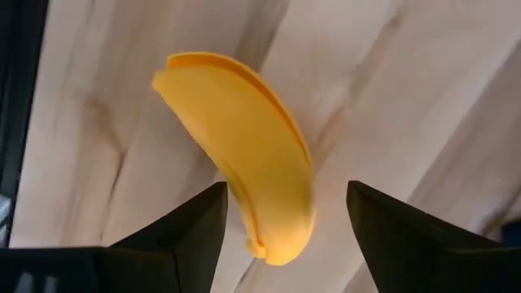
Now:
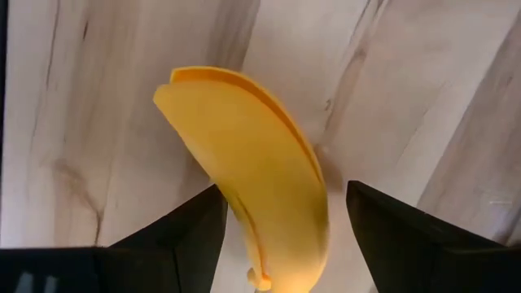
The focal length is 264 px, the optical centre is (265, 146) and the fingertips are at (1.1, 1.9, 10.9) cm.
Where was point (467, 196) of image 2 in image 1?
[471, 175]
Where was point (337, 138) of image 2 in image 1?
[360, 102]
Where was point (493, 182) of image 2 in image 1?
[498, 163]
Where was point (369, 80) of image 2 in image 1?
[399, 50]
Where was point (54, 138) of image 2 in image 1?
[88, 75]
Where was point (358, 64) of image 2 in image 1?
[390, 35]
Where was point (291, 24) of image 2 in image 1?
out of view
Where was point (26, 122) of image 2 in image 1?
[63, 54]
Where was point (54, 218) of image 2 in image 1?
[78, 155]
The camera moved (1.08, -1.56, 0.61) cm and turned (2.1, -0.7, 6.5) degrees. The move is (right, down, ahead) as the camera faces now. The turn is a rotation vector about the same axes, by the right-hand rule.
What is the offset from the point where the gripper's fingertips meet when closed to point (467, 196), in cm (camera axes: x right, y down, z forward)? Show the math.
Match in image 1: (471, 175)
Lens distortion: small
Corrected for the turn = (471, 175) rotated by (-2.1, 0.7, -6.5) degrees = (479, 161)
Parallax in y = 161 - 196 = -35 px
Pixels from centre = 161 - 146 = 15 px
Depth = (focal length · move down - pixels from centre · move ahead) / parallax = (264 · (-1.56) - 15 · 0.61) / (-35) = (-411.84 - 9.15) / (-35) = -420.99 / (-35) = 12.0 cm
Right of the camera = (x - centre x) · depth / focal length = (467 - 265) · 12.0 / 264 = 9.2 cm
Down from the camera = (y - centre y) · depth / focal length = (196 - 146) · 12.0 / 264 = 2.3 cm
Offset = (right, down, depth) - fingertips = (9.2, 2.3, 12.0) - (1.1, 1.9, 10.9) = (8.1, 0.4, 1.1) cm
Is that point where the fingertips would close? no
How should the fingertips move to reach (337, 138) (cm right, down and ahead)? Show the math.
Match in image 1: (360, 102)
Lens distortion: small
Corrected for the turn = (360, 102) rotated by (-2.1, 0.7, -6.5) degrees = (358, 101)
Parallax in y = 101 - 138 = -37 px
Pixels from centre = 101 - 146 = -45 px
Depth = (focal length · move down - pixels from centre · move ahead) / parallax = (264 · (-1.56) - (-45) · 0.61) / (-37) = (-411.84 - (-27.45)) / (-37) = -384.39 / (-37) = 10.4 cm
Right of the camera = (x - centre x) · depth / focal length = (337 - 265) · 10.4 / 264 = 2.8 cm
Down from the camera = (y - centre y) · depth / focal length = (138 - 146) · 10.4 / 264 = -0.3 cm
Offset = (right, down, depth) - fingertips = (2.8, -0.3, 10.4) - (1.1, 1.9, 10.9) = (1.7, -2.2, -0.5) cm
Is that point where the fingertips would close? no
